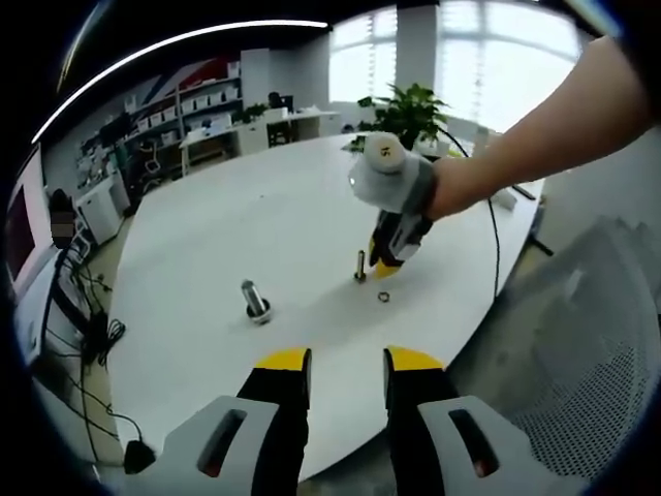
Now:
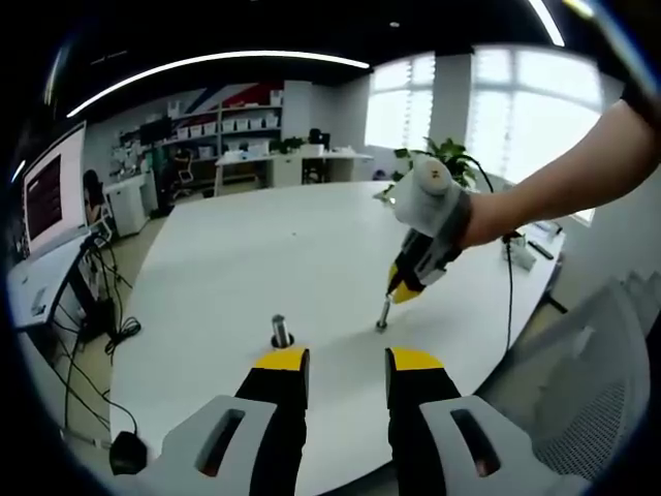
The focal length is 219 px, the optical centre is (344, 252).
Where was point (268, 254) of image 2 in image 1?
[238, 223]
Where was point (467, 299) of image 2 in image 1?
[449, 242]
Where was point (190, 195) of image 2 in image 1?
[160, 184]
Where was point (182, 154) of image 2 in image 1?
[145, 145]
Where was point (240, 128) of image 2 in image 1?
[200, 106]
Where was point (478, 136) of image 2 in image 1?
[447, 83]
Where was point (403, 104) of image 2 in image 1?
[366, 58]
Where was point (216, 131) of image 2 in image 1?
[176, 115]
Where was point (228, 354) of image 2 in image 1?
[212, 335]
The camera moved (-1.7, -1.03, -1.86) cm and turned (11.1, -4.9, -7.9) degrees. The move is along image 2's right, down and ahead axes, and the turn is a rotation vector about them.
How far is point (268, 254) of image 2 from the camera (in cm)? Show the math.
In image 1: (238, 223)
Lens distortion: too large to triangulate
Estimated depth ~ 53.4 cm
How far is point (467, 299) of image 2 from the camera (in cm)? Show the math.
In image 1: (449, 242)
Lens distortion: too large to triangulate
Estimated depth ~ 42.8 cm
